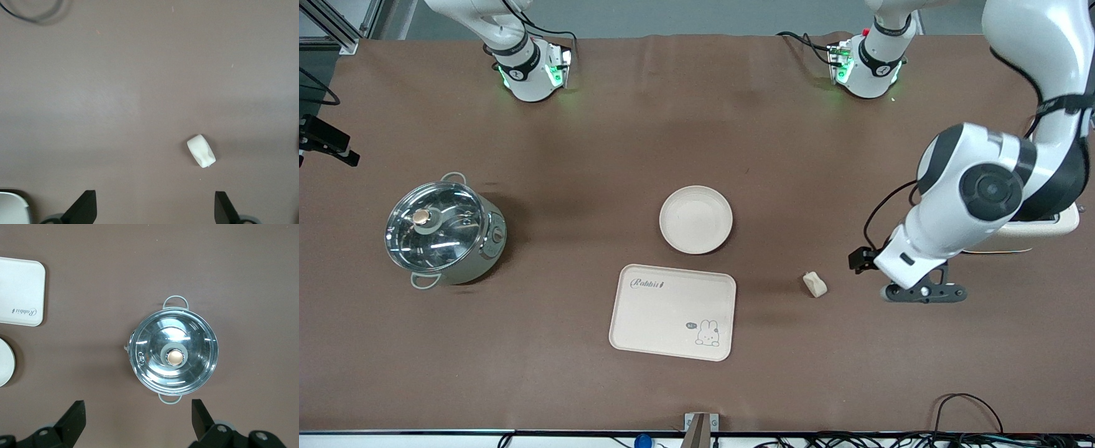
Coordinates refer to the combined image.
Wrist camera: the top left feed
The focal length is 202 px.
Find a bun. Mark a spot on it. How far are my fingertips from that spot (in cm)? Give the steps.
Where the fingertips would meet: at (155, 203), depth ≈ 16.4 cm
Bun: at (202, 151), depth ≈ 39.3 cm
Ahead = object depth − fingertip depth = 39.3 − 16.4 = 22.9 cm
Right of the fingertips ≈ 7.6 cm
Down from the fingertips ≈ -1.4 cm
Total distance = √(ahead² + right² + down²) = √(22.9² + 7.6² + (-1.4)²) = 24.2 cm
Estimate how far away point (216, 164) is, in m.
0.424
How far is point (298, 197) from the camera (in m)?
0.424
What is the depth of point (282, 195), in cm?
42.5
